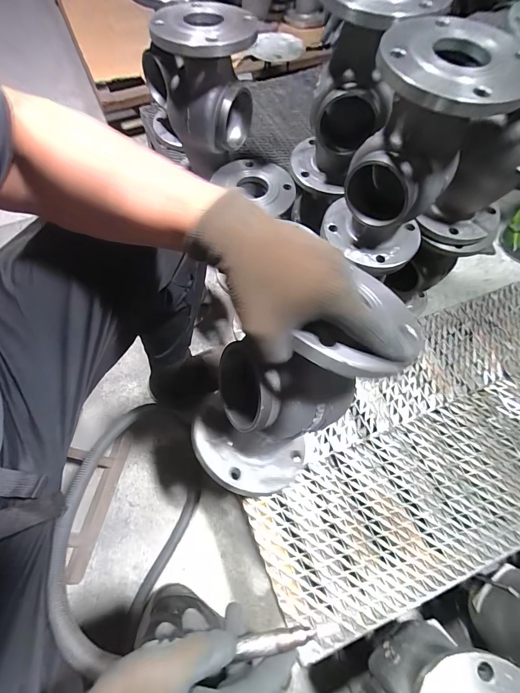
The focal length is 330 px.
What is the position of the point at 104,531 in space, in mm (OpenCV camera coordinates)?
(-320, 379, 639)

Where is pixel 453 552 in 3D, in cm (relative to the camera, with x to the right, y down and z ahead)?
(28.7, 30.9, 50.1)

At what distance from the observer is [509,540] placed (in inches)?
20.28

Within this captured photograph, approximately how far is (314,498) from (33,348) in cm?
44.6

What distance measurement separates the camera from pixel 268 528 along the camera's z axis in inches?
19.25

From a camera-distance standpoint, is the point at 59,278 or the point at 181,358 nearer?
the point at 59,278

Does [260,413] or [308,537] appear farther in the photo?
[308,537]

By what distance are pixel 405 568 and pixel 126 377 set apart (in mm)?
662

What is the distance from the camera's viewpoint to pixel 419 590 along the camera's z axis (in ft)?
1.56

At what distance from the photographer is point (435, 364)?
0.64 meters

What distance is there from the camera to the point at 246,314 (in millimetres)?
244

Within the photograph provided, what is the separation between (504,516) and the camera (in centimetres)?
52.9

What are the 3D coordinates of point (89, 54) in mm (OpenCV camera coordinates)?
(-758, -1282, 1437)

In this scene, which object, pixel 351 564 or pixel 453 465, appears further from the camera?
pixel 453 465

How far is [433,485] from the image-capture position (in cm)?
54.3

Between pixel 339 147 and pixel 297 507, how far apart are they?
62.1 cm

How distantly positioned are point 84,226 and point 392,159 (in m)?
0.42

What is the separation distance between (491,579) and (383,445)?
0.891 ft

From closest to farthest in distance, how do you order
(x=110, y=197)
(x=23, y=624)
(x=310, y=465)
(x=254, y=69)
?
(x=110, y=197), (x=23, y=624), (x=310, y=465), (x=254, y=69)

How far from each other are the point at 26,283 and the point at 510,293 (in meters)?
0.85

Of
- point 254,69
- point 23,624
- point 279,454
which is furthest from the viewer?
point 254,69

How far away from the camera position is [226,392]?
41.1 cm

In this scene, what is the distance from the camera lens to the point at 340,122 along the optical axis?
62.7 centimetres
